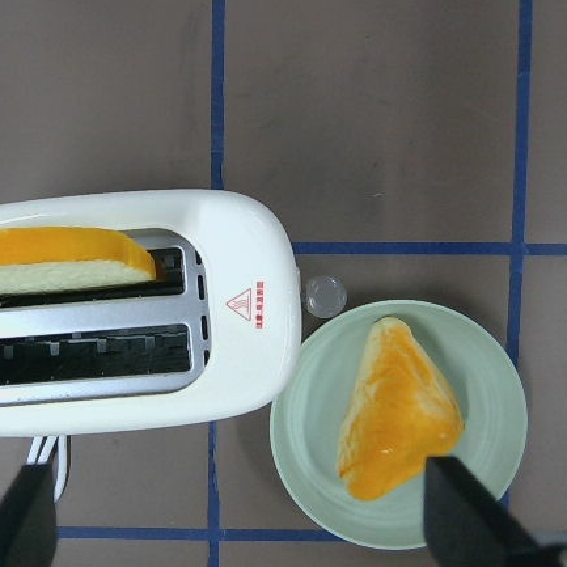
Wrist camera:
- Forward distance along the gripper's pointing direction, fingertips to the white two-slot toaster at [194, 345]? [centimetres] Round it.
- Approx. 17 cm.
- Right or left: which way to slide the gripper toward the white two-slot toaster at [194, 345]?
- Left.
